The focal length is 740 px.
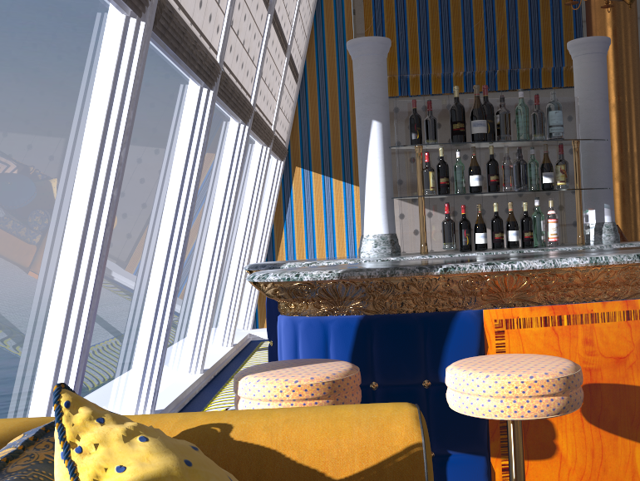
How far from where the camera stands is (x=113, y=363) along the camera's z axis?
23.4 m

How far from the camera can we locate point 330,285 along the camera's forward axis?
2.53m

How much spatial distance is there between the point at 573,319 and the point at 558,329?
63 mm

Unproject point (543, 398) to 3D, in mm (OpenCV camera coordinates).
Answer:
(599, 423, 1959)

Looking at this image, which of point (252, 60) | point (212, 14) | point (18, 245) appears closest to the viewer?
point (212, 14)

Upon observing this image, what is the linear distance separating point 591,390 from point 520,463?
0.60m

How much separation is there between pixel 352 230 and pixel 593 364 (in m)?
6.67

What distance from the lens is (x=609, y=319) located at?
258 cm

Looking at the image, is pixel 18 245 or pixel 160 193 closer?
pixel 18 245

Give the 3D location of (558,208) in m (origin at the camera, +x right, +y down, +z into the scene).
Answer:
(1.31, -0.17, 3.99)

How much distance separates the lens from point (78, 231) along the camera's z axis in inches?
126

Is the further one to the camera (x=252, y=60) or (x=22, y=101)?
(x=22, y=101)

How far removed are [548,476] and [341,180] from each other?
269 inches

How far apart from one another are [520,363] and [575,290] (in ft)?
1.88

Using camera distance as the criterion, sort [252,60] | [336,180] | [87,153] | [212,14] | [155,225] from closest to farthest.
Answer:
[87,153] → [212,14] → [252,60] → [336,180] → [155,225]

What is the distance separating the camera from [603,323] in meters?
2.58

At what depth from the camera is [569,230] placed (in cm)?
400

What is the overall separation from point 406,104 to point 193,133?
151 cm

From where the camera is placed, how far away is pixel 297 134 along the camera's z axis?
9214 millimetres

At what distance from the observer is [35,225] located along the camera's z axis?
21.9 metres

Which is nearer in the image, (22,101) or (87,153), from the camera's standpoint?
(87,153)

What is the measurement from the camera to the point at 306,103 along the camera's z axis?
30.2ft

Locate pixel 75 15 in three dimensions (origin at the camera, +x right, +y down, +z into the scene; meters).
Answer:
(-7.67, -7.05, 23.38)
